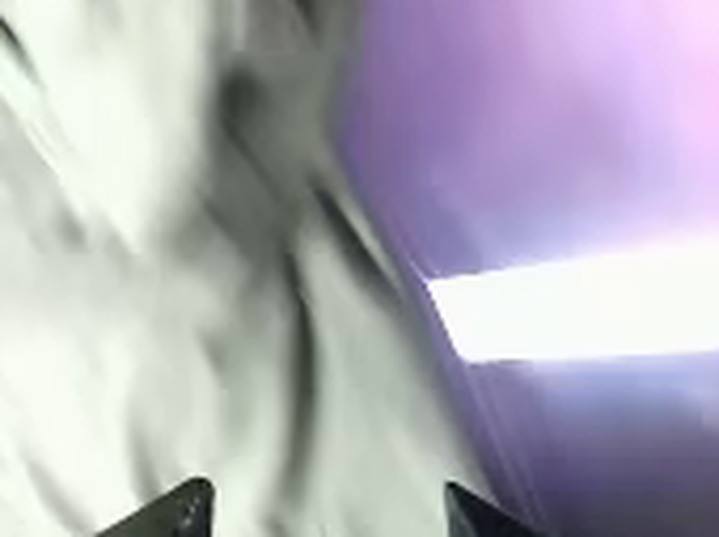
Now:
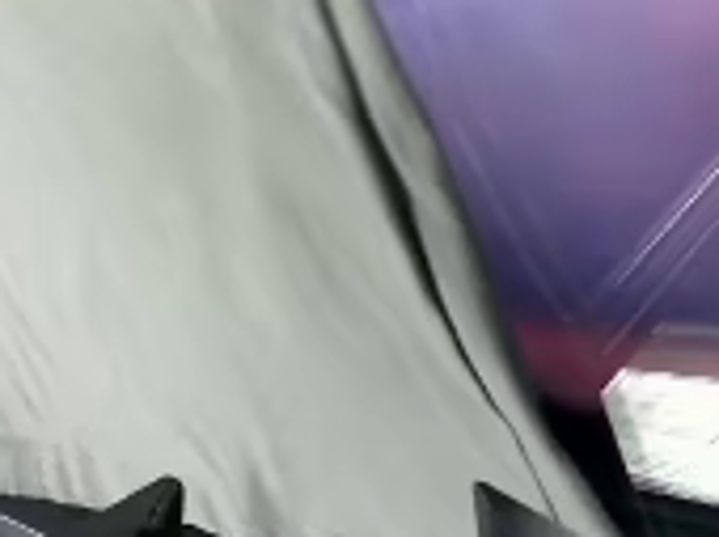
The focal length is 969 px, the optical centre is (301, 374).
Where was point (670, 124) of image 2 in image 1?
out of view
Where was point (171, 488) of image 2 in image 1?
on the gripper
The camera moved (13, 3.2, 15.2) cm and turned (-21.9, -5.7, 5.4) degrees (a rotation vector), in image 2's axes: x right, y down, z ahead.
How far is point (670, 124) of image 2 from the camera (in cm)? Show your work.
Same point in image 1: out of view, so can't triangulate
Depth by eye ≈ 16.5 cm
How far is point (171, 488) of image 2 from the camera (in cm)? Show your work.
Same point in image 1: it moves with the camera, so can't triangulate
Depth by eye ≈ 16.1 cm
